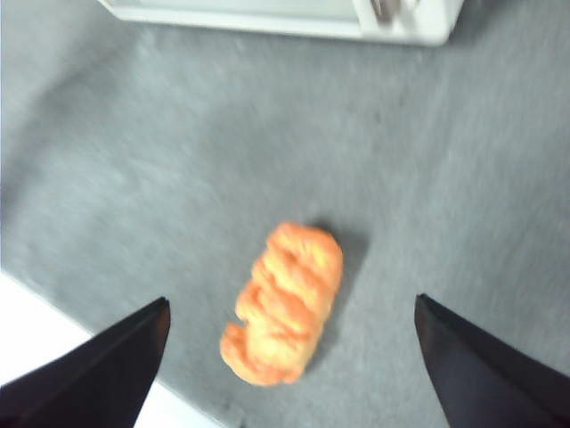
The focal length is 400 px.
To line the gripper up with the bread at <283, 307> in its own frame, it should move 6 mm left and 76 mm down.
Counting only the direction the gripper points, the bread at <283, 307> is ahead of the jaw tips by 111 mm.
